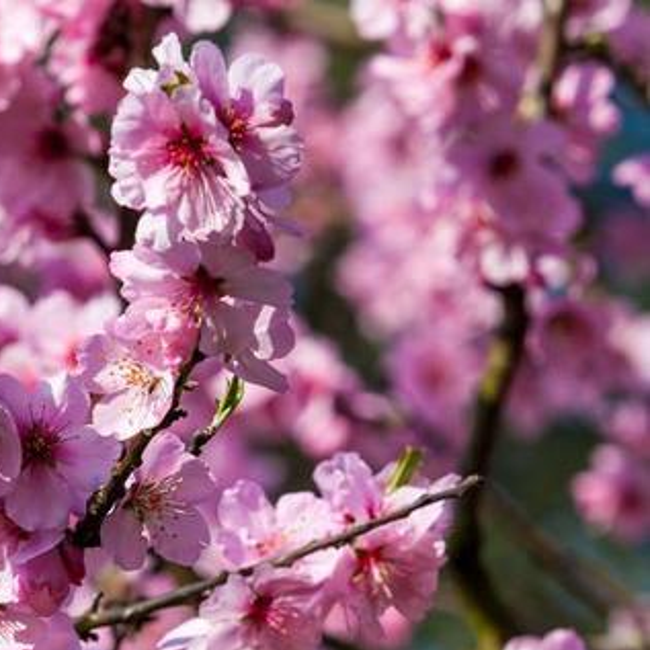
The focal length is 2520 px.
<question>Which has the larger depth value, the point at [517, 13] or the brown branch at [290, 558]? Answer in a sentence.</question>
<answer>It would be the point at [517, 13].</answer>
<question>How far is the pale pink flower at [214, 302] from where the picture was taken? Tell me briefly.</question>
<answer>Close to 23 in.</answer>
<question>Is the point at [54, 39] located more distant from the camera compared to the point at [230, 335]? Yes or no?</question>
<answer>yes</answer>
